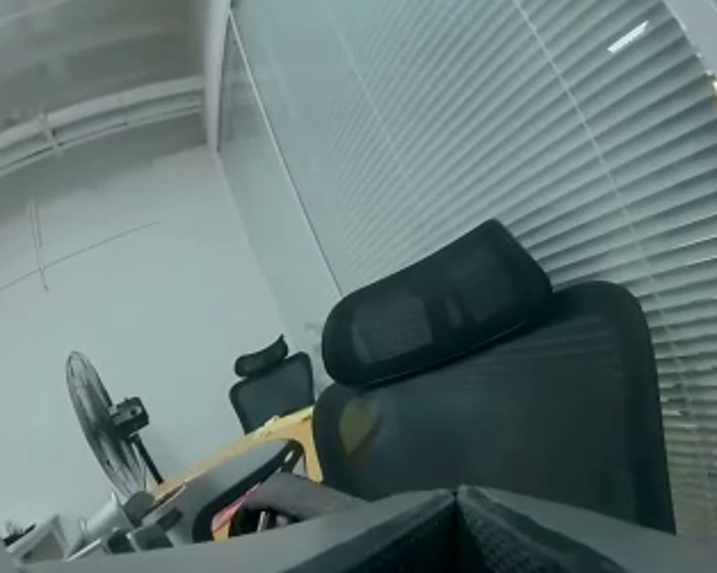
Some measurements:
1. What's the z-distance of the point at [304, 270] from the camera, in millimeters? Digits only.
1401
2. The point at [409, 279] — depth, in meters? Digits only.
0.530
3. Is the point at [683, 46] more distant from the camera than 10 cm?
Yes
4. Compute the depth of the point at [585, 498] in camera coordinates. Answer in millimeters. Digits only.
285
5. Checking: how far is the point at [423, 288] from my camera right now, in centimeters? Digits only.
50.3
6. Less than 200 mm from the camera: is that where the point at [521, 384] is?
No
